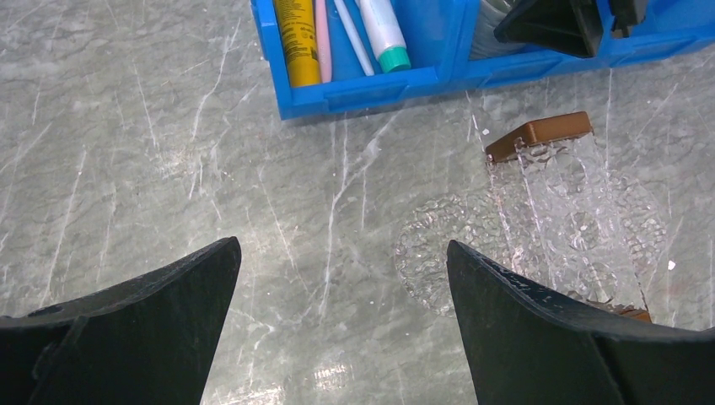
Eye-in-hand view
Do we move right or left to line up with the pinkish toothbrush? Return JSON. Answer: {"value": "left"}
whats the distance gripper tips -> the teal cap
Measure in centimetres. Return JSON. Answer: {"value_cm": 24.6}
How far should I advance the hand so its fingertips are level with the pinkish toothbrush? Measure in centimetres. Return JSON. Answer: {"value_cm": 25.6}
